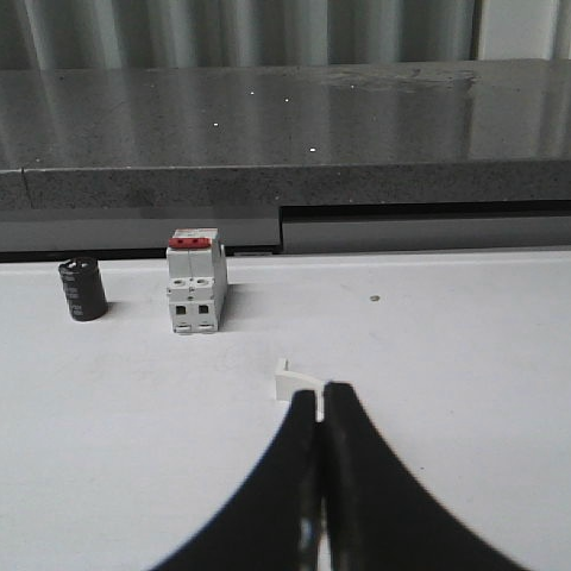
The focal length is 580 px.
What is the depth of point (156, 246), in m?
0.58
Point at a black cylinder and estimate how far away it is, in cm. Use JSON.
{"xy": [85, 289], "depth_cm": 47.5}
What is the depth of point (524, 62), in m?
1.00
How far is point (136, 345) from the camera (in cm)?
45.5
